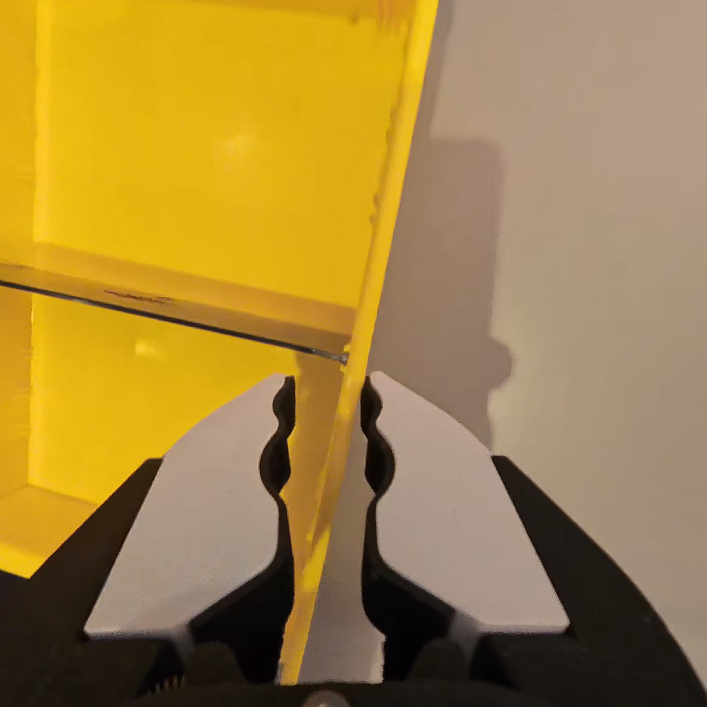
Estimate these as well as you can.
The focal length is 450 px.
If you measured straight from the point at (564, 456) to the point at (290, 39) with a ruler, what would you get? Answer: around 22.4 cm
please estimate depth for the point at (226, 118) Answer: around 22.1 cm
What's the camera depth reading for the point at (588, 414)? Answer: around 21.0 cm
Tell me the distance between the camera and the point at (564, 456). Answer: around 21.3 cm
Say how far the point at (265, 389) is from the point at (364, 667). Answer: around 21.5 cm
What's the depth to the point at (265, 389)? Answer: around 11.7 cm
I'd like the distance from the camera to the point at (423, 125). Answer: around 21.0 cm
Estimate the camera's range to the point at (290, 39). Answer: around 21.3 cm
